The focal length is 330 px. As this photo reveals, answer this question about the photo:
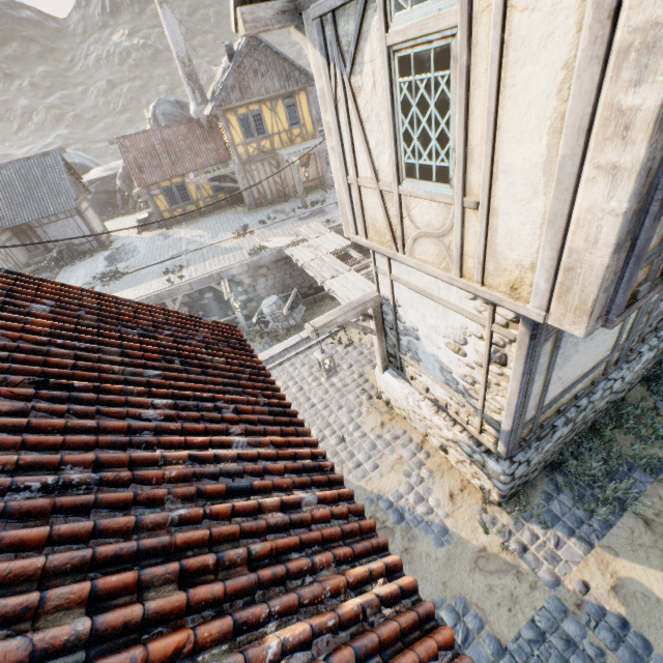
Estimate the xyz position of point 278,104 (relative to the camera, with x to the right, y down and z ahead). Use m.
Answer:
(-3.30, -14.08, 20.53)

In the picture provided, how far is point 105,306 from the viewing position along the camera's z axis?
4633 mm

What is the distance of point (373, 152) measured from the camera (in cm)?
428

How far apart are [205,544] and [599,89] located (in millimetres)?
3924

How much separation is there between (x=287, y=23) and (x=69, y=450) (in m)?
5.43

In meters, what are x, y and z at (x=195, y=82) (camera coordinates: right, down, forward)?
(-9.14, -16.71, 22.23)

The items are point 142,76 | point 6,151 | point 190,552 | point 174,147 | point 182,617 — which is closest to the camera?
point 182,617

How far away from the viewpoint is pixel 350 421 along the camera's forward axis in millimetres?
7711

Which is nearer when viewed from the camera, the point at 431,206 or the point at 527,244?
the point at 527,244

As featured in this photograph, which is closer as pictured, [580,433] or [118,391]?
[118,391]

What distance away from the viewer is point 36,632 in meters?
1.47

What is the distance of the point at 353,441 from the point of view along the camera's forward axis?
7.27 metres

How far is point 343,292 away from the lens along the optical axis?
1164 cm

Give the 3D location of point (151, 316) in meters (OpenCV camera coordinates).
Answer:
(-2.72, -0.23, 5.02)

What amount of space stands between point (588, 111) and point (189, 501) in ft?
12.8

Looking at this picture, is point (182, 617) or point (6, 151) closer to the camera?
point (182, 617)

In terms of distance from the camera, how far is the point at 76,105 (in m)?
68.4

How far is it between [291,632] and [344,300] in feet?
32.6

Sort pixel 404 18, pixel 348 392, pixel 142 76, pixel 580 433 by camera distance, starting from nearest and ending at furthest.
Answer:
pixel 404 18, pixel 580 433, pixel 348 392, pixel 142 76

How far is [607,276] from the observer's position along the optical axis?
2658 millimetres

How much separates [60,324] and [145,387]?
1.28m

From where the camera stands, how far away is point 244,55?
18.5 metres

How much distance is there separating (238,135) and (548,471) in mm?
22911
